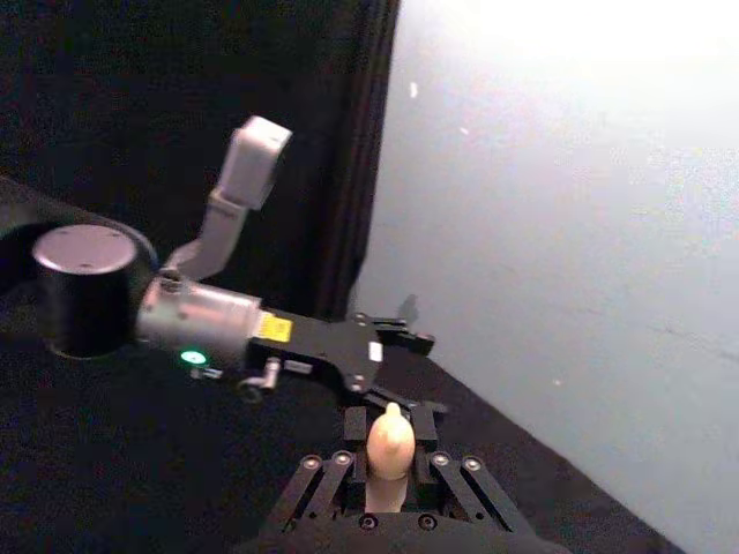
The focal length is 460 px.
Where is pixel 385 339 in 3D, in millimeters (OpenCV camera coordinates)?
(15, 53, 380)

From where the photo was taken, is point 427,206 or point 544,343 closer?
point 544,343

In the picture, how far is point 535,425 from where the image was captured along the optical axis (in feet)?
1.806

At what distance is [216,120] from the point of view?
84.8 cm

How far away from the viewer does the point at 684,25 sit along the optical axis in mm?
432

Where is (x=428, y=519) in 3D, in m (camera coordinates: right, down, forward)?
(0.013, 0.053, 0.098)

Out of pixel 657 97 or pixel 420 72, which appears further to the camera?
pixel 420 72

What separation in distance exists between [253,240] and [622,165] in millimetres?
680

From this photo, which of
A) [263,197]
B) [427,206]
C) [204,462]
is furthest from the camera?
[427,206]

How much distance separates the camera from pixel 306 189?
3.126 ft

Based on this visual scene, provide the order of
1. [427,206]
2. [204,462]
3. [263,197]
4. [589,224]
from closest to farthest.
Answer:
[263,197] → [204,462] → [589,224] → [427,206]

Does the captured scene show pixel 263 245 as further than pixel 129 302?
Yes

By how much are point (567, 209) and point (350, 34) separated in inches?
24.50

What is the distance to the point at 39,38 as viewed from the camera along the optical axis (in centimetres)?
70.8

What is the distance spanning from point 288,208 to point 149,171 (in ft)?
0.876

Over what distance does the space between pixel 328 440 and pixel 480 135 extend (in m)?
0.484

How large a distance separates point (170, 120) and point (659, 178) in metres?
0.765

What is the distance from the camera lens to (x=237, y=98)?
0.854 meters

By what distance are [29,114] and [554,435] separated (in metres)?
0.906

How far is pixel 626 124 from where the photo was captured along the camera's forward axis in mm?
476

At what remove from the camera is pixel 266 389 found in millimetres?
305

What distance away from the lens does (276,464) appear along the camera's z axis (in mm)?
403

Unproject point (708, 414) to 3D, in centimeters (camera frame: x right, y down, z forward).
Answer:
(29.6, 12.0, 39.1)
